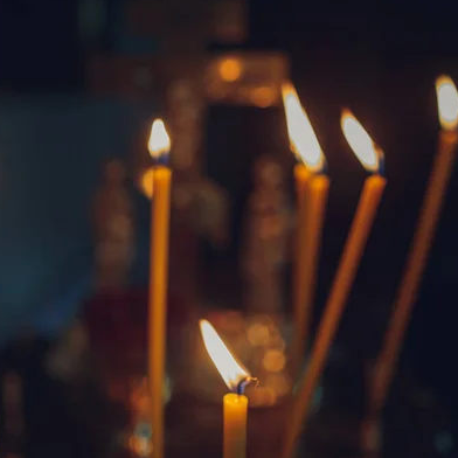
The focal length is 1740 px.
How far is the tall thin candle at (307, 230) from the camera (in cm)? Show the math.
Endpoints: (290, 81), (299, 374)
Actual size ≈ 12.4 cm
Size in pixels = sqrt((299 - 290)^2 + (374 - 81)^2) = 293 px
Distance from the camera = focal length * actual size / size in pixels = 1740 * 12.4 / 293 = 73.6 cm
